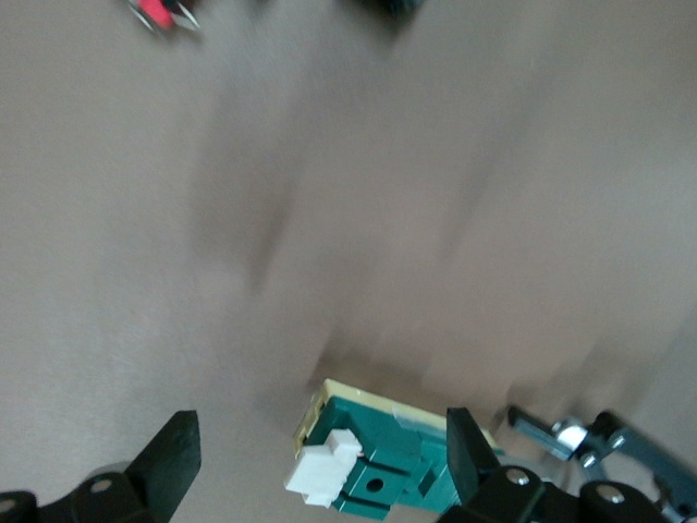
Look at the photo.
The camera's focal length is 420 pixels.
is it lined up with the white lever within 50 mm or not Yes.
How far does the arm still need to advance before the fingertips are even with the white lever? 22 mm.
